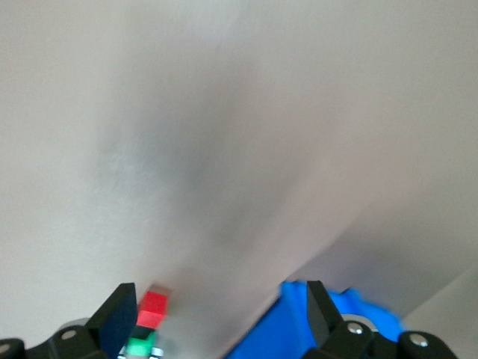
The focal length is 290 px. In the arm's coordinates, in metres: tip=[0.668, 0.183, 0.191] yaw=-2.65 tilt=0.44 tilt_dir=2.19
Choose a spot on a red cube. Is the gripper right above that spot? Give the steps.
Red cube: pixel (154, 307)
Going straight down, the gripper lands at: (218, 141)
Gap right in the picture ≈ -0.112 m
Gap up in the picture ≈ -0.268 m
Picture right, in the arm's axes = (cos(yaw), sin(yaw)) = (cos(-2.65), sin(-2.65)) = (-0.882, -0.472)
Picture up, in the arm's axes = (-sin(yaw), cos(yaw)) = (0.472, -0.882)
Move = gap right * picture right + gap up * picture up = -0.112 * (-0.882, -0.472) + (-0.268) * (0.472, -0.882) = (-0.028, 0.289) m
New position = tip + move = (0.668, 0.183) + (-0.028, 0.289) = (0.640, 0.472) m
Length of the move = sqrt((-0.028)^2 + 0.289^2) = 0.290 m
Lined up (within 0.02 m)? 0.290 >= 0.02, so no
